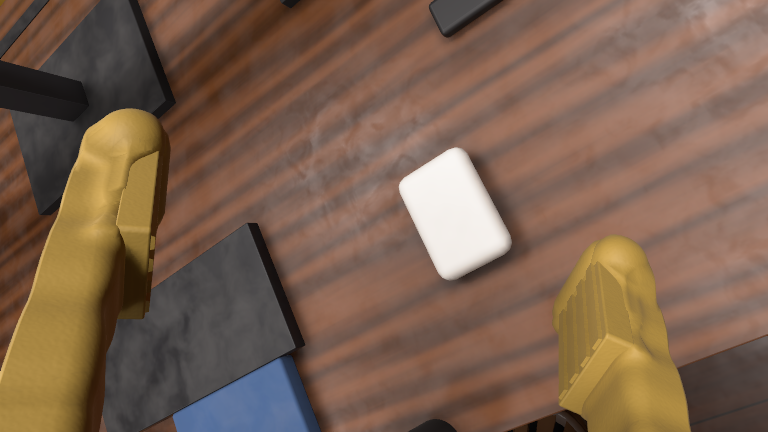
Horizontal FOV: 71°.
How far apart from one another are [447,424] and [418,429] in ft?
0.149

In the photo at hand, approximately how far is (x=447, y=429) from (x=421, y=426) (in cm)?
3.0

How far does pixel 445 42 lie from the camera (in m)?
0.624

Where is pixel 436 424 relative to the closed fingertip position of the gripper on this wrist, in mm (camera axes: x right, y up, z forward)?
(58, -225, 454)

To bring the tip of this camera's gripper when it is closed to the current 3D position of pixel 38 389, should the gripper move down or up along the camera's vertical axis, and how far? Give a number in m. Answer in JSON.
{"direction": "down", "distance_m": 0.019}

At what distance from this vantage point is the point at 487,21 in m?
0.601

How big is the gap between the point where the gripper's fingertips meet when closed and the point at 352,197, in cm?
54.2

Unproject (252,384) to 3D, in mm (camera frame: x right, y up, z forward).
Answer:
(-170, -218, 704)

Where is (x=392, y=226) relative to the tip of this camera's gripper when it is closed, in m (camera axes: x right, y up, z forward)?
(0.011, -0.011, 0.512)

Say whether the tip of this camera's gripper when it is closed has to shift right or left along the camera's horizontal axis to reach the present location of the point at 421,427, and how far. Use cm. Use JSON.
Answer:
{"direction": "right", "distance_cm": 4.1}

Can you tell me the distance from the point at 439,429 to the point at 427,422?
2.2 centimetres

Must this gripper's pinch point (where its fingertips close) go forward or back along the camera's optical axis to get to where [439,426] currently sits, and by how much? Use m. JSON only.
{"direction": "forward", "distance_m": 0.451}

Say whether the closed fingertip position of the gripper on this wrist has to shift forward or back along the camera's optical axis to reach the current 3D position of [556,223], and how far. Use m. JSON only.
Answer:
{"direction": "forward", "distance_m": 0.422}

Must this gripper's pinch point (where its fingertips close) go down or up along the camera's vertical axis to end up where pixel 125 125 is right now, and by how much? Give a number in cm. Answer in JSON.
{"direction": "up", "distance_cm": 2.0}

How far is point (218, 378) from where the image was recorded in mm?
741

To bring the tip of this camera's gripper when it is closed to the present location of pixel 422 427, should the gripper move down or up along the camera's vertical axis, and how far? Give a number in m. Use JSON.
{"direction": "down", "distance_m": 0.223}

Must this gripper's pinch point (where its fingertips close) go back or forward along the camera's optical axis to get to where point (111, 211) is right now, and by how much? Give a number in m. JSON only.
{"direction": "back", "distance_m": 0.042}

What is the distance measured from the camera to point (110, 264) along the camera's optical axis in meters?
0.086

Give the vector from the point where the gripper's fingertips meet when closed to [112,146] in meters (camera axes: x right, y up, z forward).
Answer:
(-0.053, 0.016, -0.028)

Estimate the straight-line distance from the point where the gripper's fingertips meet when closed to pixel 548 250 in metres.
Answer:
0.460
